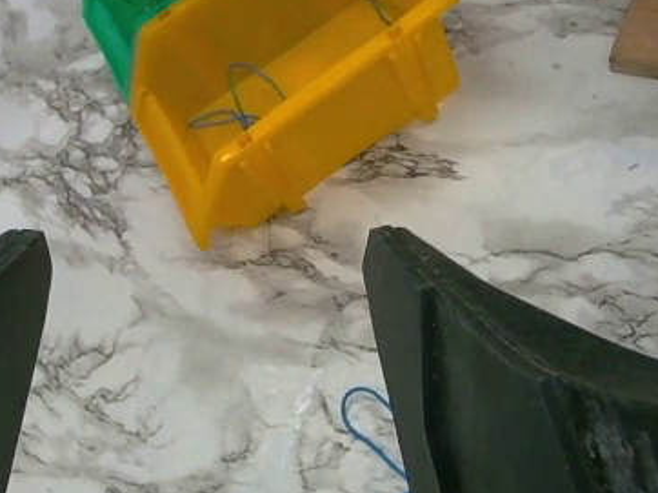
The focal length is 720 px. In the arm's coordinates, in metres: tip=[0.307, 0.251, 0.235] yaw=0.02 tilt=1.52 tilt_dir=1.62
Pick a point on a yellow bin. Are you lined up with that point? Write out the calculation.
Yellow bin: at (295, 104)
Spot straight below the gripper: (429, 473)
Error right in the image ≈ -0.023 m
Error up in the image ≈ 0.157 m
Image right, in the arm's axes = (cos(yaw), sin(yaw)) = (cos(0.02), sin(0.02)) = (1.000, 0.020)
Image up, in the arm's axes = (-sin(yaw), cos(yaw)) = (-0.020, 1.000)
Move = error right · image right + error up · image up = -0.023 · (1.000, 0.020) + 0.157 · (-0.020, 1.000) = (-0.026, 0.157) m
Goal = tip + move = (0.307, 0.251) + (-0.026, 0.157) = (0.281, 0.408) m
Distance to move = √((-0.026)² + 0.157²) = 0.159 m
Lined up (within 0.02 m)? 0.159 ≥ 0.02, so no
